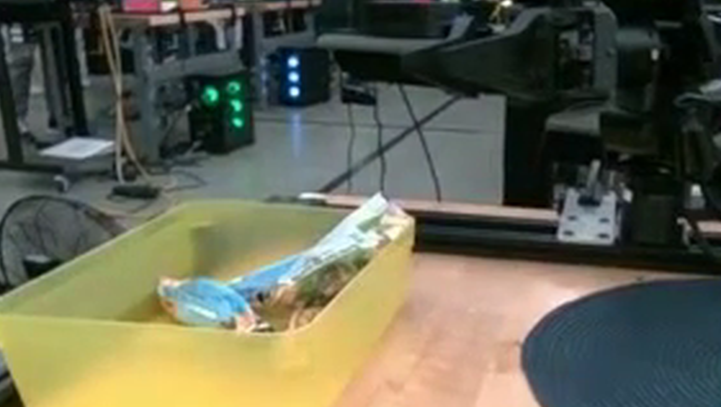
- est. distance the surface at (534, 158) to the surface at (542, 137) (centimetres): 3.3
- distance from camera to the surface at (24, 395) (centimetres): 47.2
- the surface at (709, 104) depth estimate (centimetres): 66.8
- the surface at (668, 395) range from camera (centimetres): 48.3
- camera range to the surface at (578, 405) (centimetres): 47.4
